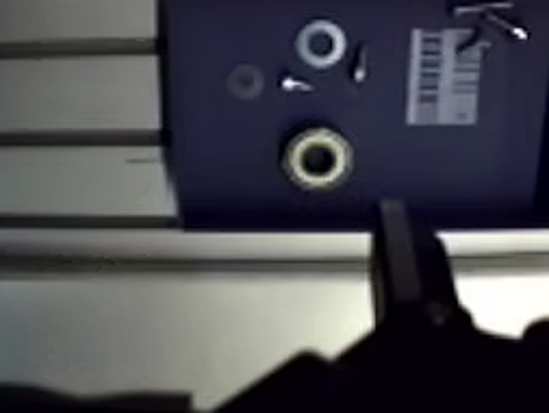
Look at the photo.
Q1. is the metal bearing at <320, 151> thinner than 3 inches across
Return a boolean.
A1. true

Q2. Give me the depth of the metal bearing at <320, 151>. Use inches.
A2. 16.9 inches.

